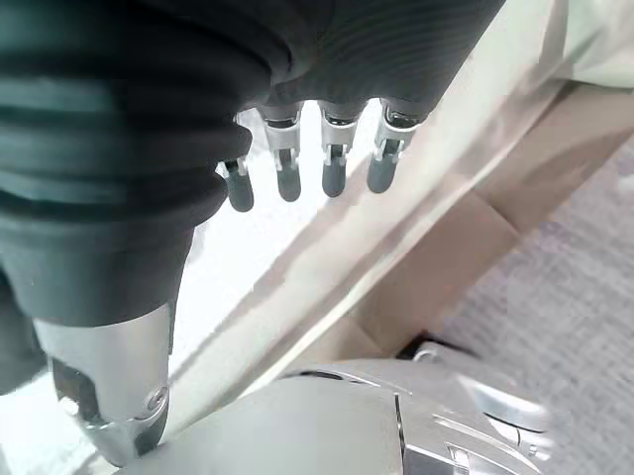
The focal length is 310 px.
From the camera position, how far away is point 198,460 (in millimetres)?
95

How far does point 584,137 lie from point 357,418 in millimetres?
391

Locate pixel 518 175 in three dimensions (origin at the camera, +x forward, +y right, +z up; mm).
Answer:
(320, 218, 79)

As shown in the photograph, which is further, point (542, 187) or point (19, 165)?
point (542, 187)

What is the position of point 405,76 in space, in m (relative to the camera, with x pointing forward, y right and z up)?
(0.088, 0.028, 0.049)

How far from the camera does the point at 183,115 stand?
54 mm

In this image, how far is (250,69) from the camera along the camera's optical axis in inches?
2.40

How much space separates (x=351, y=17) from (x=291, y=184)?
11.2 centimetres

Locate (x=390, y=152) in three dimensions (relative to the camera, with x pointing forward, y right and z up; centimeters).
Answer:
(14.8, 4.1, 4.7)

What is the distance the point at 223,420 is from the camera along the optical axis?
0.371 feet

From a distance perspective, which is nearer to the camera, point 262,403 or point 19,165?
point 19,165

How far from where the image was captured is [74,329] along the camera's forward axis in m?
0.062

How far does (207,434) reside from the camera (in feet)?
0.344

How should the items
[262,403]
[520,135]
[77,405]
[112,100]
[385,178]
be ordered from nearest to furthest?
[112,100]
[77,405]
[262,403]
[385,178]
[520,135]

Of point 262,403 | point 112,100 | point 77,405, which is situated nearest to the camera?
point 112,100

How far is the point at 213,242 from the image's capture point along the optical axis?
359mm

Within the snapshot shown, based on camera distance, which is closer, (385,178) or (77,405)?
(77,405)

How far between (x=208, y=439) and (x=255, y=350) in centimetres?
25.0

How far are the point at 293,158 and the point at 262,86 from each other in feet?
0.309

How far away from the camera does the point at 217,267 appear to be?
35.8cm

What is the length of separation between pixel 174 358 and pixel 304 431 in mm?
300

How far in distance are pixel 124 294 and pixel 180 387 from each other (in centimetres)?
35.1

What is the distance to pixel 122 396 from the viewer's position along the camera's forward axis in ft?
0.243
